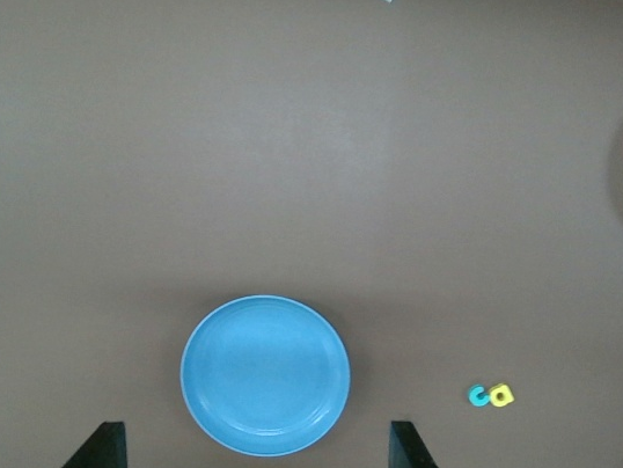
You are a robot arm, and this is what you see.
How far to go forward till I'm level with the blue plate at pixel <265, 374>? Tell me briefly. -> 37.1 cm from the fingertips.
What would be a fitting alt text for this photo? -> A round blue plate and two small colourful letter-like pieces on a plain surface, with dark gripper fingers at the bottom edge.
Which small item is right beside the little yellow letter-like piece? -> A small blue letter-like piece
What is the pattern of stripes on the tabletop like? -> No stripes; it's plain greyish-brown
